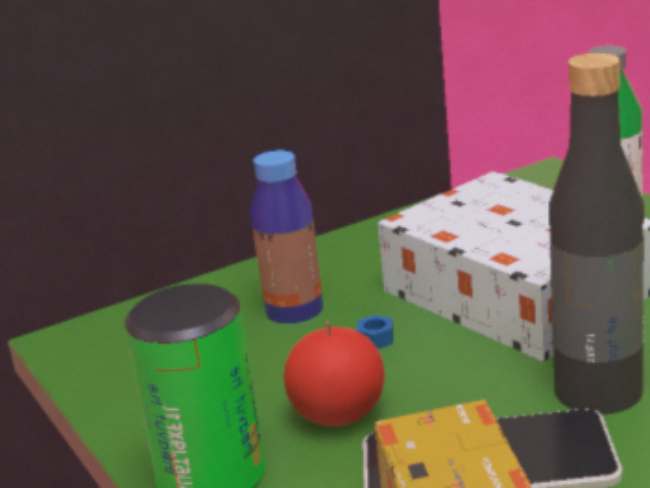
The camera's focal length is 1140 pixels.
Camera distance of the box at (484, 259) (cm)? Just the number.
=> 81.7
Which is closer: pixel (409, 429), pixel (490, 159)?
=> pixel (409, 429)
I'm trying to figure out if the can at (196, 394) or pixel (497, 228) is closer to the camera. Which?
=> can at (196, 394)
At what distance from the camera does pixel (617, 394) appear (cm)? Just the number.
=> 72.6
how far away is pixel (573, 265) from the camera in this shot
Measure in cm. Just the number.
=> 69.4
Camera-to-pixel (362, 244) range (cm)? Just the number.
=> 100.9
